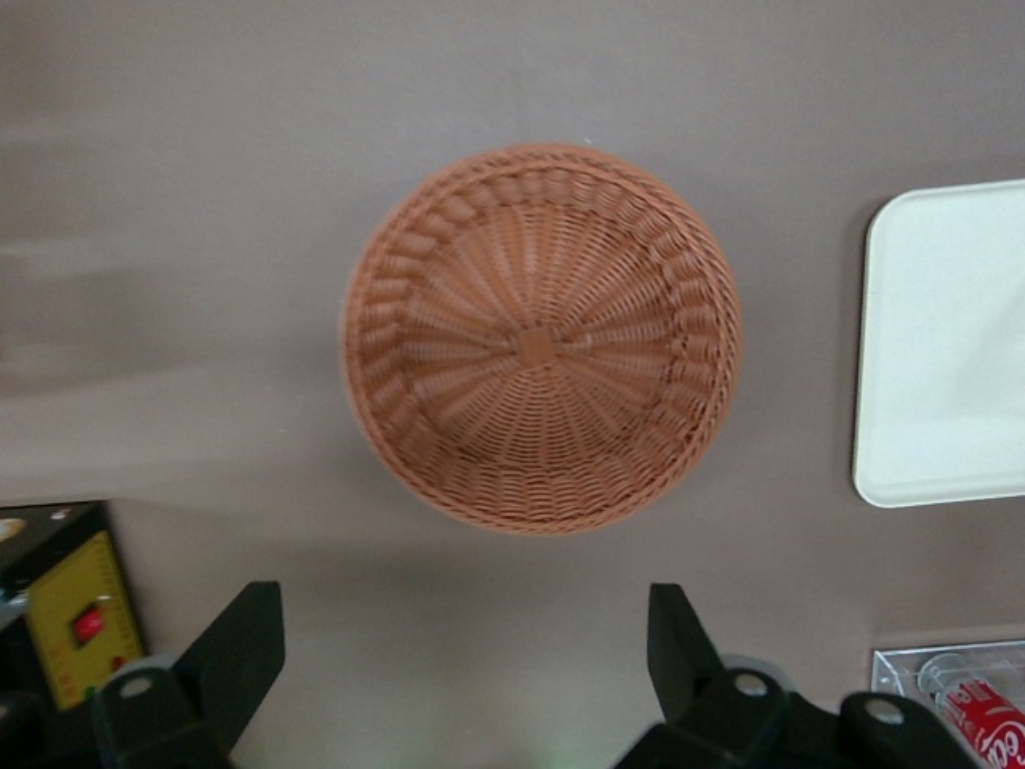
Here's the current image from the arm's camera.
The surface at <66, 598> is 0.08 m above the tabletop.
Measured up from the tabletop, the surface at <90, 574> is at 0.04 m.
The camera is 0.50 m above the tabletop.
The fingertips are 0.36 m off the tabletop.
